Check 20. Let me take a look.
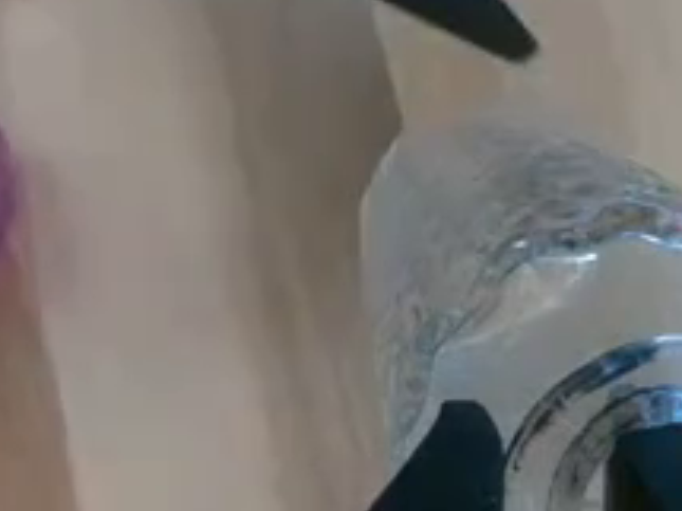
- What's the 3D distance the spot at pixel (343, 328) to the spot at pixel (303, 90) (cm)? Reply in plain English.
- The actual distance between the spot at pixel (343, 328) and the spot at pixel (303, 90) is close to 7.5 cm.
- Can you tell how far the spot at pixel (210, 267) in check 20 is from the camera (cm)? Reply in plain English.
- The photo places the spot at pixel (210, 267) in check 20 at a depth of 31.2 cm.
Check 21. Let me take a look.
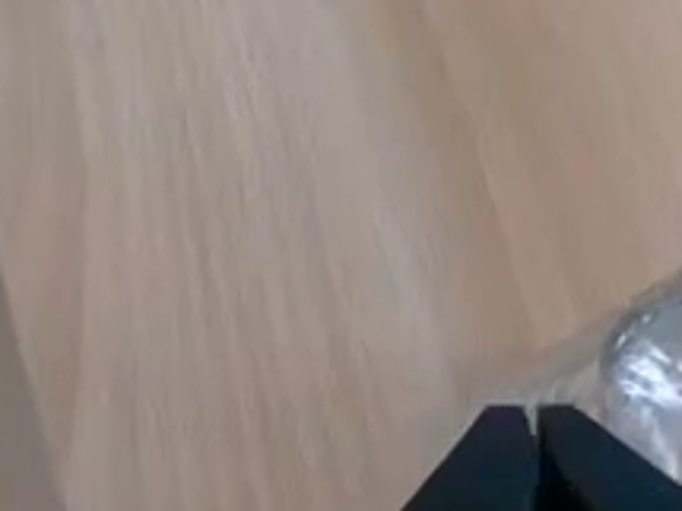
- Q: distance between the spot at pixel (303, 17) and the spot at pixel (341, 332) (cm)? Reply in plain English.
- The distance of the spot at pixel (303, 17) from the spot at pixel (341, 332) is about 7.4 cm.
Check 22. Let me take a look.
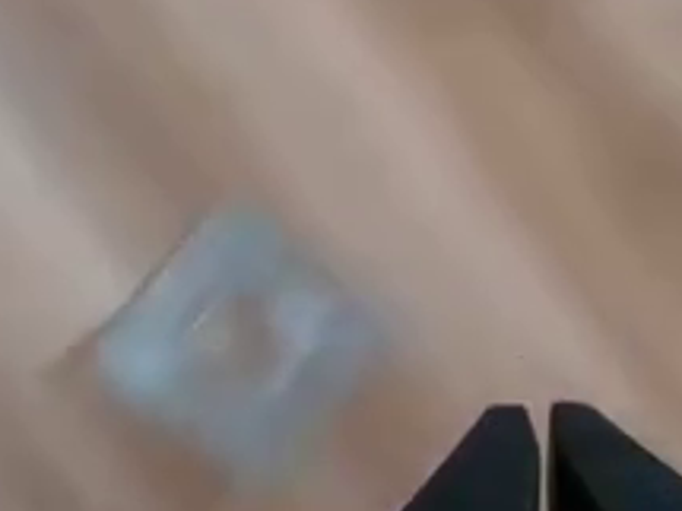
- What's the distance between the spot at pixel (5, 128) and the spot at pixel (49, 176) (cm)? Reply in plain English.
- The real-world distance between the spot at pixel (5, 128) and the spot at pixel (49, 176) is approximately 1.9 cm.
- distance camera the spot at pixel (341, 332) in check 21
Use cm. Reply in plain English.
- The depth of the spot at pixel (341, 332) in check 21 is 22.6 cm.
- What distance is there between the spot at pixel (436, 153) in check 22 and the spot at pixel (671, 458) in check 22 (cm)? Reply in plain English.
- The spot at pixel (436, 153) in check 22 and the spot at pixel (671, 458) in check 22 are 11.6 cm apart.
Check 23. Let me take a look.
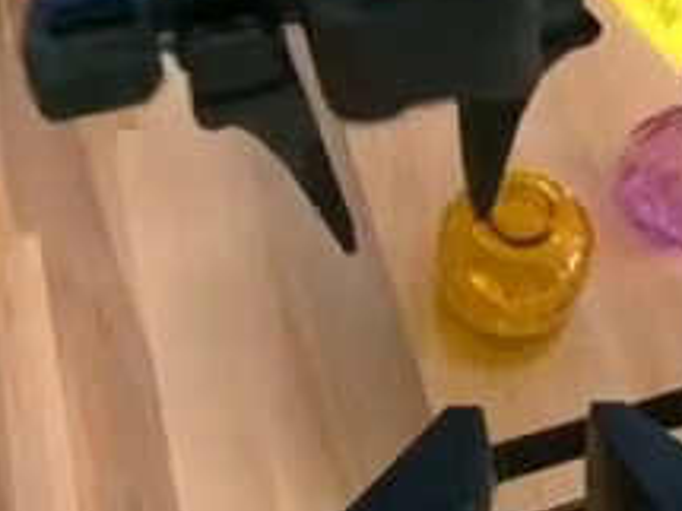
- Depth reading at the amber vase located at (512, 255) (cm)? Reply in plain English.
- The scene depth at the amber vase located at (512, 255) is 37.2 cm.
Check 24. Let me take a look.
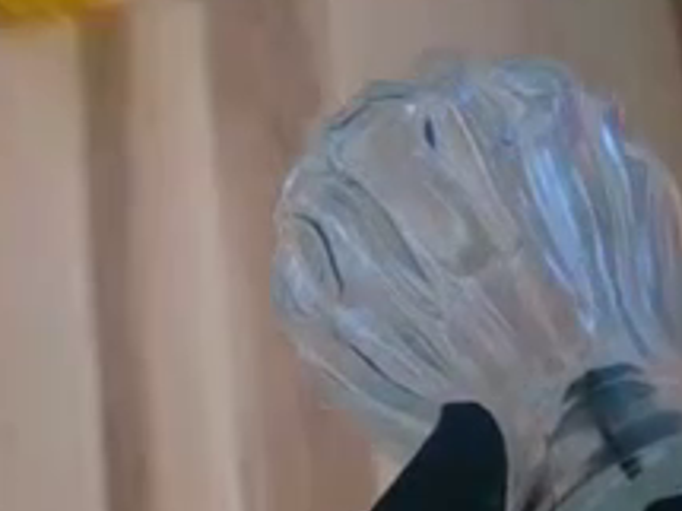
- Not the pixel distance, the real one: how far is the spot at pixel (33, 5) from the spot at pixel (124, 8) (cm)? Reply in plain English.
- A straight line from the spot at pixel (33, 5) to the spot at pixel (124, 8) would be 3.1 cm long.
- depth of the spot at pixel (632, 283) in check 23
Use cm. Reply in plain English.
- Seen from the camera, the spot at pixel (632, 283) in check 23 lies at a depth of 45.4 cm.
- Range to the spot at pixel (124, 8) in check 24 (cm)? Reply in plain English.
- The spot at pixel (124, 8) in check 24 is at a depth of 36.6 cm.
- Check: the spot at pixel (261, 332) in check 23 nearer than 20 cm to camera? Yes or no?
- No.
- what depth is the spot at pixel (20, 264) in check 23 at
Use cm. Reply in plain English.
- The distance from the camera to the spot at pixel (20, 264) in check 23 is 52.0 cm.
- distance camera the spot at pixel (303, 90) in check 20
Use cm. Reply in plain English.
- The spot at pixel (303, 90) in check 20 appears at a camera distance of 32.0 cm.
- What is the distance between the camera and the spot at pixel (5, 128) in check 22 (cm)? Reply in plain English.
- Along the camera's viewing axis, the spot at pixel (5, 128) in check 22 is 30.9 cm out.
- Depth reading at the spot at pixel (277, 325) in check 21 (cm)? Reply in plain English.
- From the lens, the spot at pixel (277, 325) in check 21 is about 22.6 cm away.
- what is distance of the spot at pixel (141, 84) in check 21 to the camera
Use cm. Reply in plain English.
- The photo places the spot at pixel (141, 84) in check 21 at a depth of 23.8 cm.
